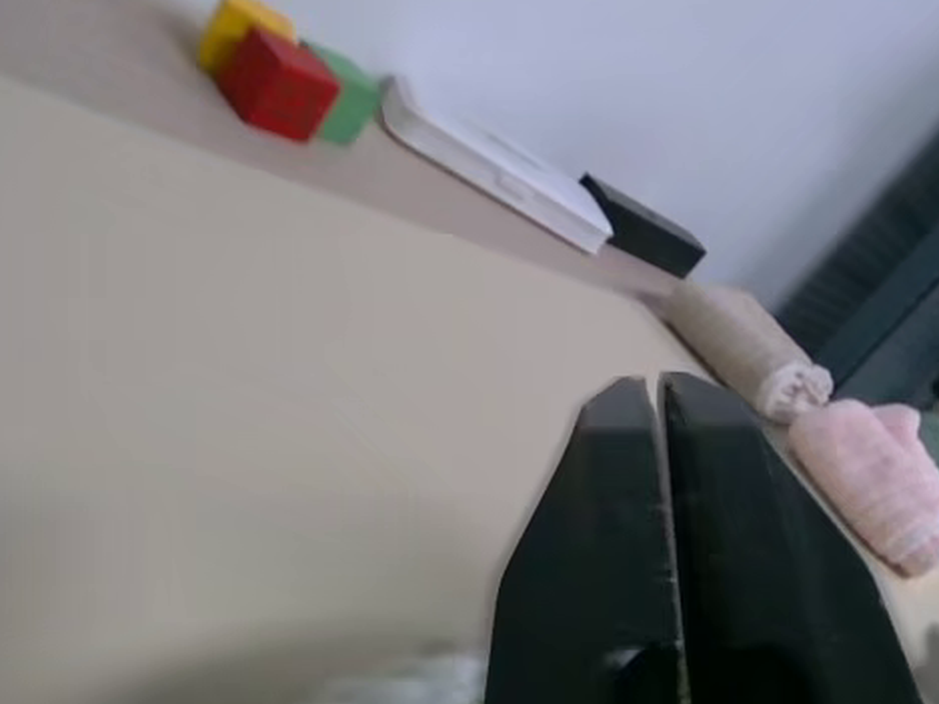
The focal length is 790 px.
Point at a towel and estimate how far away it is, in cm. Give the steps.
Position in the image: (725, 325)
Edge pixels: (683, 284), (807, 408)
Size in the image = sqrt((807 - 683)^2 + (408 - 284)^2) = 175 px
Real size ≈ 13.7 cm
Depth = focal length * real size / size in the image = 790 * 13.7 / 175 = 61.8 cm
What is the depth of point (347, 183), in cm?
43.0
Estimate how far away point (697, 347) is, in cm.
61.2
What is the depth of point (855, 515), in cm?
52.6
